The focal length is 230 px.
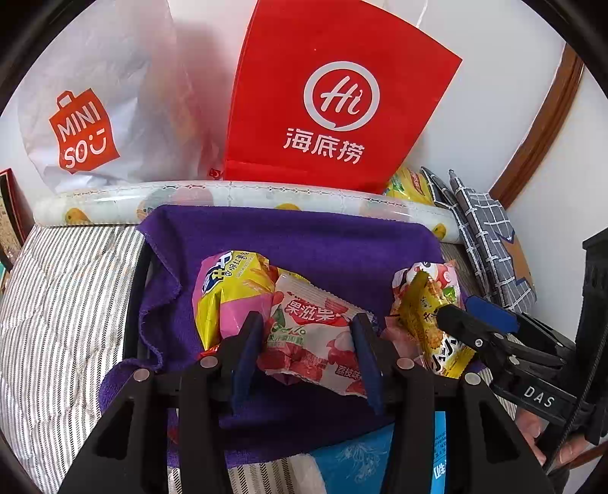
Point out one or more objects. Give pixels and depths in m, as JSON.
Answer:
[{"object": "purple cloth", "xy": [304, 243], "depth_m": 0.250}, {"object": "red paper bag", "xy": [334, 95], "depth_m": 0.201}]

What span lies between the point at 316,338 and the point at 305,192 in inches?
6.88

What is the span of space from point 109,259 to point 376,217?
0.307 metres

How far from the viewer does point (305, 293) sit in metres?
0.134

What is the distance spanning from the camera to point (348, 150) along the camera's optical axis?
258 mm

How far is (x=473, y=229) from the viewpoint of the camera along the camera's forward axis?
1.033 ft

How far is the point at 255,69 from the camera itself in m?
0.167

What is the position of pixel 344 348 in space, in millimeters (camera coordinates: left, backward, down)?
(-17, -106, 43)

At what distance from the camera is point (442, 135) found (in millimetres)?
367

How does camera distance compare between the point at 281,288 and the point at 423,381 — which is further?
the point at 281,288

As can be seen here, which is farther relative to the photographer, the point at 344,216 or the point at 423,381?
the point at 344,216

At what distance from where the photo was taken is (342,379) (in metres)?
0.105

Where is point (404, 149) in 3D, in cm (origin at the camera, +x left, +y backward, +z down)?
(-12.5, -26.1, -14.2)

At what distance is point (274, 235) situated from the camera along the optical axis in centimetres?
23.9

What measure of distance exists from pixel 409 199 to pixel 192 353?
36.1 centimetres

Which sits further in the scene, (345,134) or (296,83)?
(345,134)

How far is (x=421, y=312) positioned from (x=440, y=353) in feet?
0.115

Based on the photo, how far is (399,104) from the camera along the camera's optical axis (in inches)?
8.28
